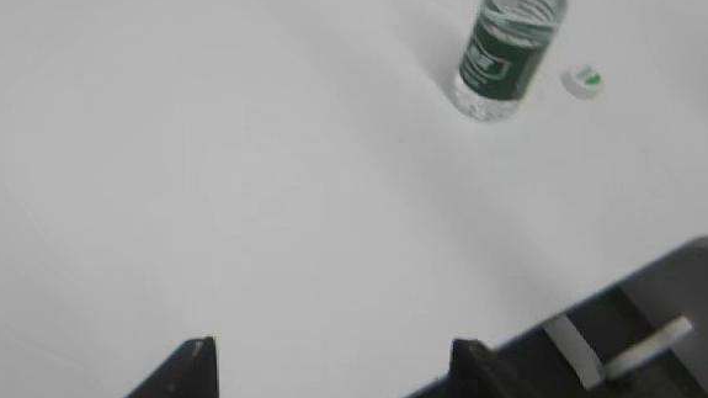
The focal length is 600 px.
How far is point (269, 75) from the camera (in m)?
0.493
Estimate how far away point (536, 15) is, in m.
0.426
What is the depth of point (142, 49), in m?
0.492
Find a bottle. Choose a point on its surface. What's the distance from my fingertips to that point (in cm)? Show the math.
Where the fingertips would meet: pixel (331, 380), depth ≈ 12.0 cm
Bottle: pixel (523, 6), depth ≈ 42.5 cm
Ahead = object depth − fingertip depth = 42.5 − 12.0 = 30.5 cm
Right of the fingertips ≈ 14.0 cm
Down from the fingertips ≈ -18.1 cm
Straight-line distance = √(ahead² + right² + down²) = √(30.5² + 14.0² + (-18.1)²) = 38.1 cm
